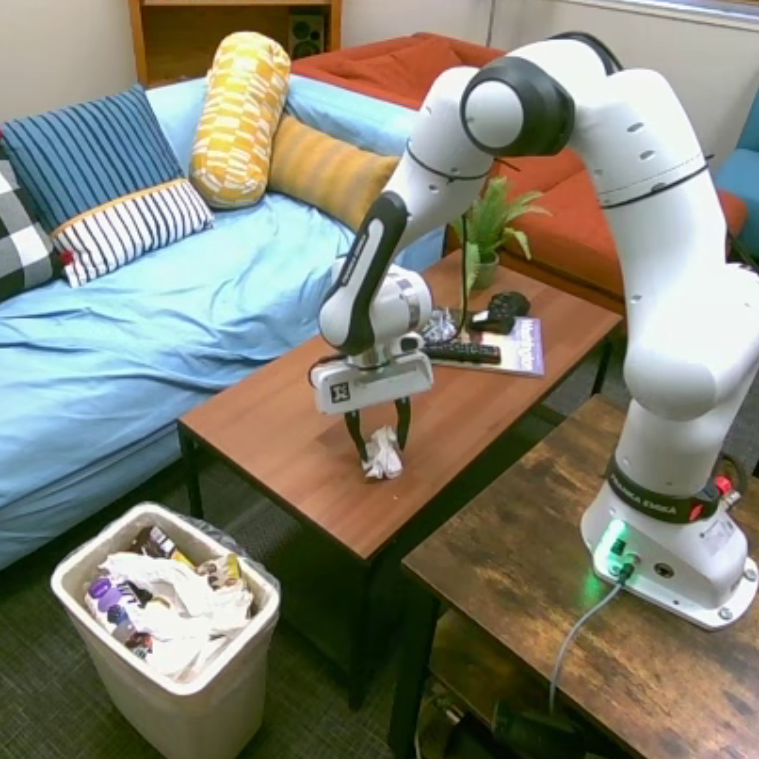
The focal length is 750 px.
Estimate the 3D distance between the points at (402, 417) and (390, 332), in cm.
23.3
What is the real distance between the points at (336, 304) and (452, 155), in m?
0.27
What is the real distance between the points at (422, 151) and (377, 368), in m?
0.39
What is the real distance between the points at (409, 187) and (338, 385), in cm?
38.1
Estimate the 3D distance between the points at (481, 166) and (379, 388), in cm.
43.6
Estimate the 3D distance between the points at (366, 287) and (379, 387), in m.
0.27
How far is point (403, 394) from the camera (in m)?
1.24
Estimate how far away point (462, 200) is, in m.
0.95
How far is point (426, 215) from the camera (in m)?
0.95
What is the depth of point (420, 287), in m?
1.10
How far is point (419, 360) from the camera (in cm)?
122.7
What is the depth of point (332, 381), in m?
1.20
